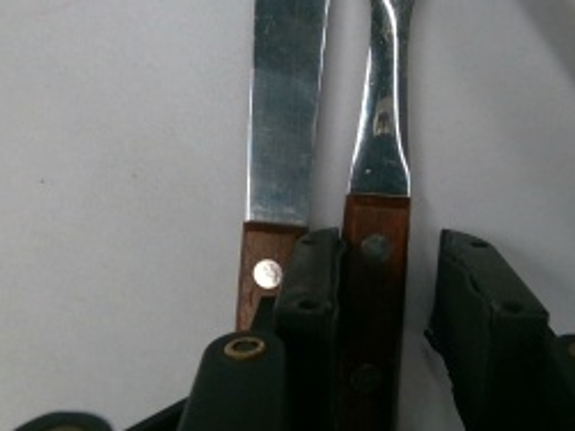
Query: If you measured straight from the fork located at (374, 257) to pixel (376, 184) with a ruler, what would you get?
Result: 2.0 centimetres.
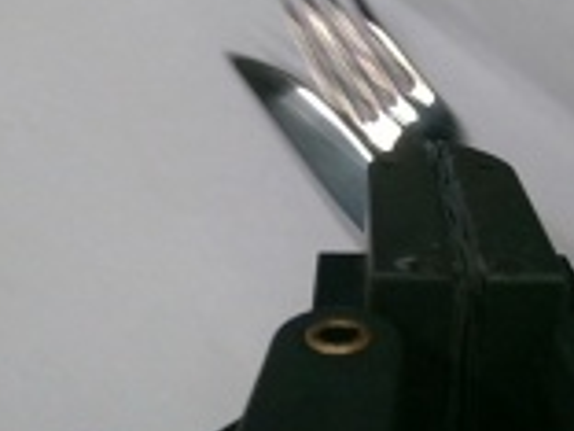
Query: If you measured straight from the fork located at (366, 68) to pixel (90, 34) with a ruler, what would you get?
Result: 8.1 centimetres.
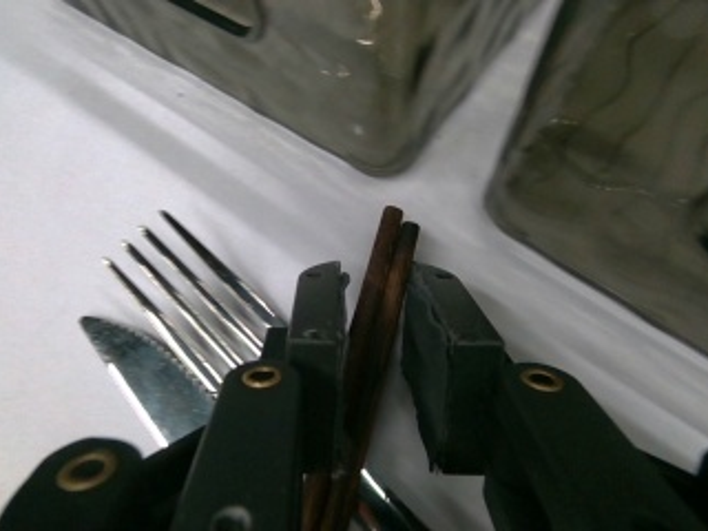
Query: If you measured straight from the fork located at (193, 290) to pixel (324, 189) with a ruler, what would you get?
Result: 4.3 centimetres.
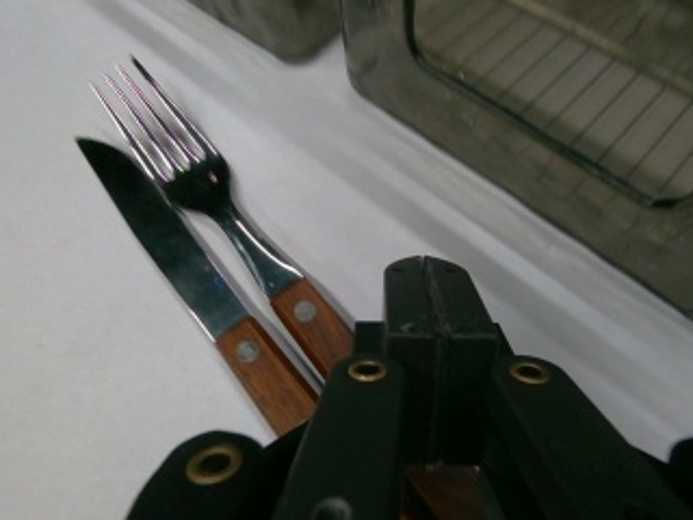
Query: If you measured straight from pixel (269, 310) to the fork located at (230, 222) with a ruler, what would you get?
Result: 3.4 centimetres.
